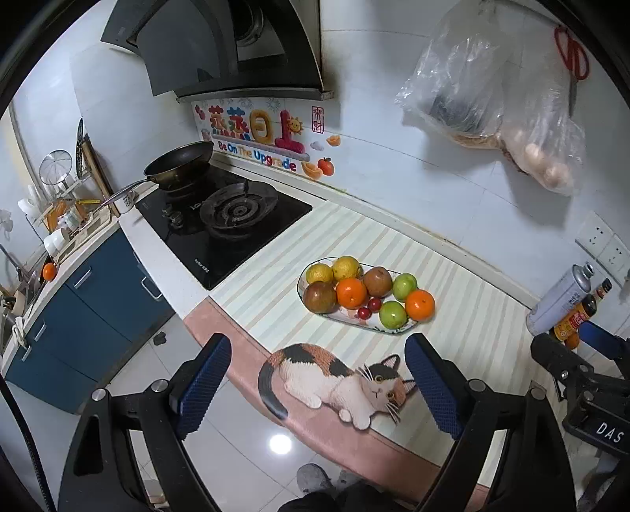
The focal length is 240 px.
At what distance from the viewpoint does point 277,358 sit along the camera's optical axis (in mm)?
451

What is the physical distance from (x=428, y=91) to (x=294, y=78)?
327mm

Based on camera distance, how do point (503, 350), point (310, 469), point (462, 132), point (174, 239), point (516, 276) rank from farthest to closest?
point (310, 469), point (174, 239), point (516, 276), point (503, 350), point (462, 132)

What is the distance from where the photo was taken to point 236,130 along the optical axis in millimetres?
833

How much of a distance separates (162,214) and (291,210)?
1.659 feet

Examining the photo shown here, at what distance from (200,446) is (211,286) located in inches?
38.66

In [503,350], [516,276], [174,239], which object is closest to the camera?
[503,350]

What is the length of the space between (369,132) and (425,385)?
59.5cm

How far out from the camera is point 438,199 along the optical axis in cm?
53.1

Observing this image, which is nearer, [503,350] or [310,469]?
[503,350]

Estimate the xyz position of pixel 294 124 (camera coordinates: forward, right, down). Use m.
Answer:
(0.654, -0.070, -0.443)

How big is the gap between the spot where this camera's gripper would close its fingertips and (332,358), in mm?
351

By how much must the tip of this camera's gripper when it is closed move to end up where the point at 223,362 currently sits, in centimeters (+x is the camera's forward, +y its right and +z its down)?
(-2.6, -4.5, 1.1)

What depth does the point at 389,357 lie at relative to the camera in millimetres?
447

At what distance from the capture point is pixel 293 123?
0.654 meters

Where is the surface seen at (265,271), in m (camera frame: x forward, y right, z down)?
(0.591, -0.126, 0.009)

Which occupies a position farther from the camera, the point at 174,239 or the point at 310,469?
the point at 310,469

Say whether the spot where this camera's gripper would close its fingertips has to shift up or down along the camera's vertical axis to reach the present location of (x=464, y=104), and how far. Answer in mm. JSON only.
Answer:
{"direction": "up", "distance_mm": 299}

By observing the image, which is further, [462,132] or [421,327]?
[421,327]

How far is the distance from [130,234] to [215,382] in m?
0.925

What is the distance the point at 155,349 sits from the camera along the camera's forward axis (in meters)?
1.214

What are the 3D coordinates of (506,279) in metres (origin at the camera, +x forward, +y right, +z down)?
(0.506, 0.511, 0.033)

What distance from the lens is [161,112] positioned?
0.776 metres

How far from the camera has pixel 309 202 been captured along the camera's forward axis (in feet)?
2.528

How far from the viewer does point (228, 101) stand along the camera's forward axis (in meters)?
0.735

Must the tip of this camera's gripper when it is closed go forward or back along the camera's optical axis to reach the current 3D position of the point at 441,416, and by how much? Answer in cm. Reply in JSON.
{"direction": "back", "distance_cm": 5.9}

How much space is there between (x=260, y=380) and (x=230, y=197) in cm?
59.2
